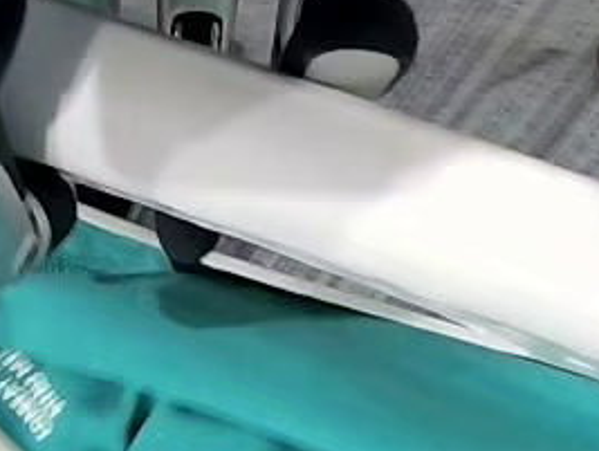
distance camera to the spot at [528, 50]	609 mm
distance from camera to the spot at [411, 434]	137 mm
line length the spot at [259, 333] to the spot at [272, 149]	51 mm
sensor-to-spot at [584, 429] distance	145 mm
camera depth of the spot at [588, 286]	118 mm
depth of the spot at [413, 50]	120 mm
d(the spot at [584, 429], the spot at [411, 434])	31 mm
